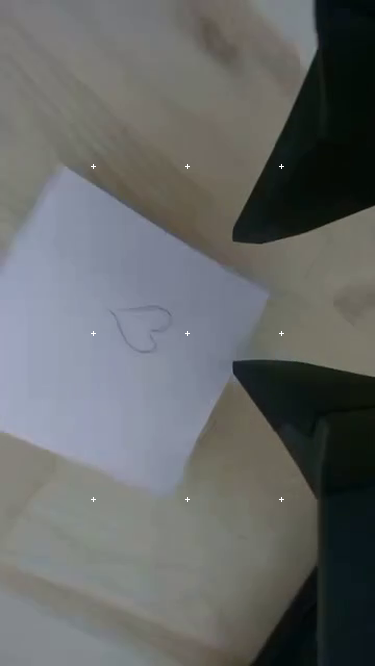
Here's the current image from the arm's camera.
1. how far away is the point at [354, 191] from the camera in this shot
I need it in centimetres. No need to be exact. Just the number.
8
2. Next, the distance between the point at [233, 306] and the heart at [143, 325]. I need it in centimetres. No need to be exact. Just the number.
3
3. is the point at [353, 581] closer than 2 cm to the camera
Nope
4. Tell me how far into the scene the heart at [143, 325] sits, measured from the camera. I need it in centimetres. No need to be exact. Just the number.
10
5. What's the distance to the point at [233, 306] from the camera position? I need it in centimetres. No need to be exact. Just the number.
11
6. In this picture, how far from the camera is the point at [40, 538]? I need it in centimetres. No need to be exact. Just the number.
11
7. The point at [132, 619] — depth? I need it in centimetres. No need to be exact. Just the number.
12
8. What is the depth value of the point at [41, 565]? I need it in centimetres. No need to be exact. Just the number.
11
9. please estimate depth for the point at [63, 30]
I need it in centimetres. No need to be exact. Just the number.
10
